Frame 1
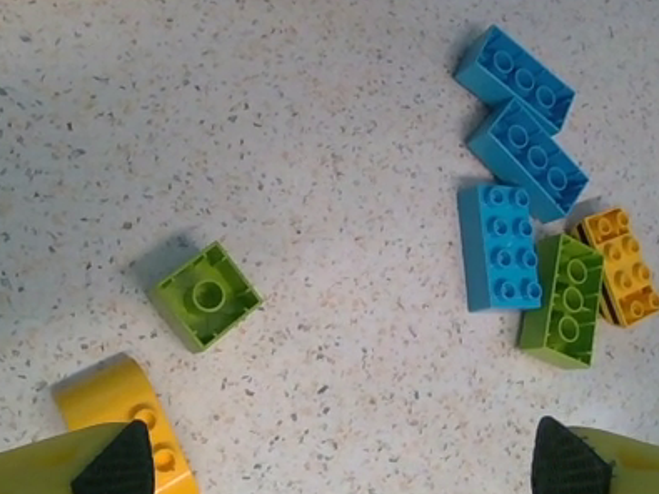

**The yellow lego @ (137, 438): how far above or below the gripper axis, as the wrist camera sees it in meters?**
0.007 meters up

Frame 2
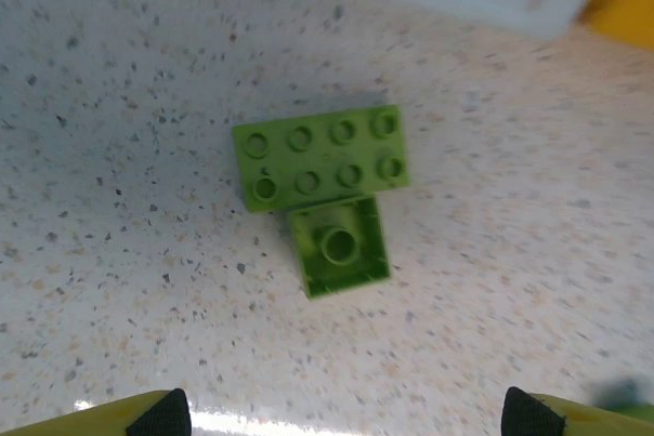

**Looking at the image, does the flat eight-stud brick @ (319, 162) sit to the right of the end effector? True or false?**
false

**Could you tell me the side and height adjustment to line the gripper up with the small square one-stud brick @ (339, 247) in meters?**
0.003 meters to the left; 0.008 meters up

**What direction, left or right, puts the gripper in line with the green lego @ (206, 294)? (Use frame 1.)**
left

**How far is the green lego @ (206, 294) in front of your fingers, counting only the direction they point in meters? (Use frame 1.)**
0.150 meters

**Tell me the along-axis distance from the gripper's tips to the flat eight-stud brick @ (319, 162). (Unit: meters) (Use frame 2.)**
0.088 meters

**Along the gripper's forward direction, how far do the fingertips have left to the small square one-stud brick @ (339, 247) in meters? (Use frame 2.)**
0.069 meters

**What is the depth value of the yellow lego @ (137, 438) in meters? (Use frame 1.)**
0.087 meters

